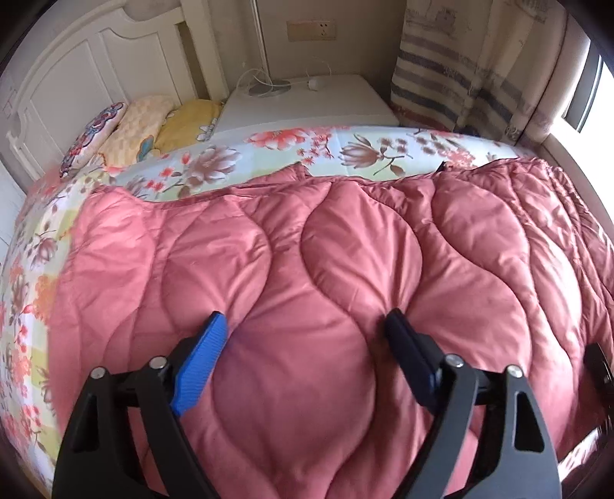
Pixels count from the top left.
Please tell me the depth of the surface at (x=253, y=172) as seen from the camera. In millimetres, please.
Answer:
237 mm
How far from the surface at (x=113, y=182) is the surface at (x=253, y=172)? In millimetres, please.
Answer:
247 mm
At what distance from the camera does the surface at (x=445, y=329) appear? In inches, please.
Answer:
3.8 in
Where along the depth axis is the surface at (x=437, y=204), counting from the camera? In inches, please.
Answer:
5.5 in
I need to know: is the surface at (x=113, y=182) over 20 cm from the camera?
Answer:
yes
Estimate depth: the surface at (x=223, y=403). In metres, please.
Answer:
0.087 m
